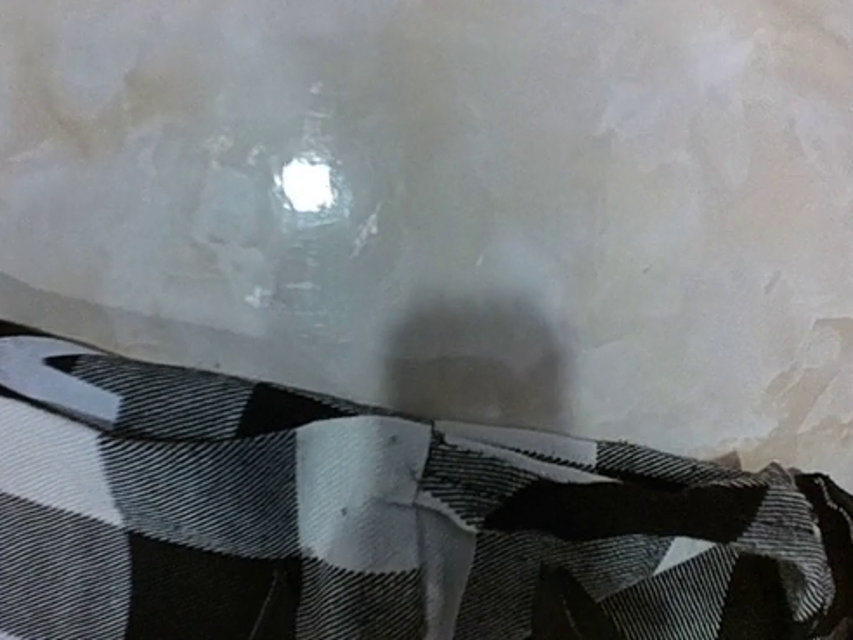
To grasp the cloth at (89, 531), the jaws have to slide left.
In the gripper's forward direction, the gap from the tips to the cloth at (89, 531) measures 1 centimeter.
